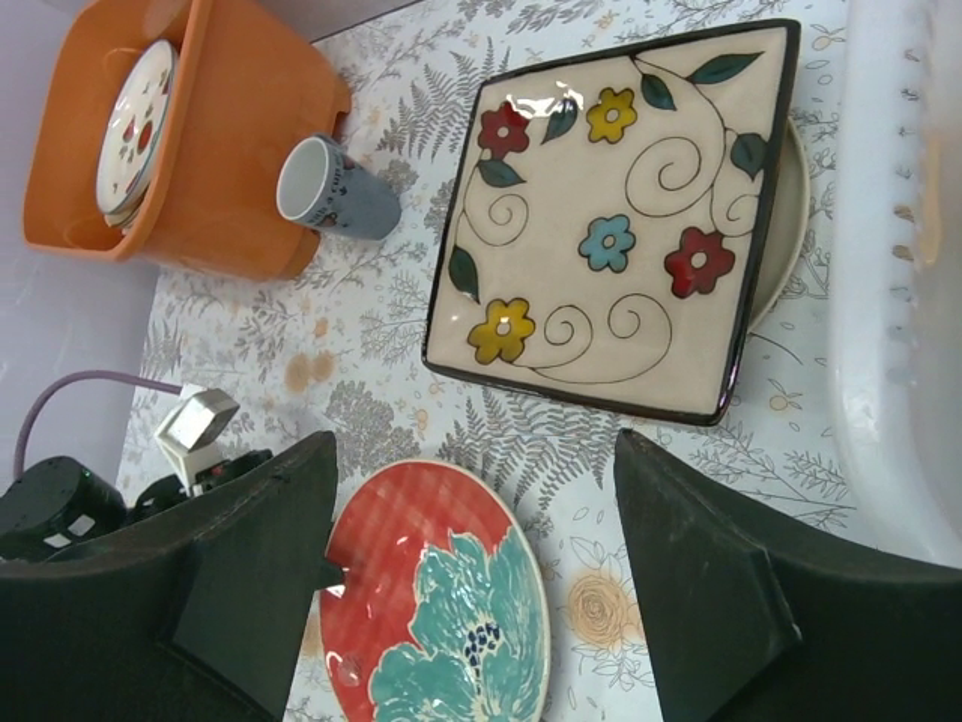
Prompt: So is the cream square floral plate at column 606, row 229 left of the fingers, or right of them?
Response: right

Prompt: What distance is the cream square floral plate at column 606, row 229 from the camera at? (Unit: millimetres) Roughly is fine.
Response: around 348 millimetres

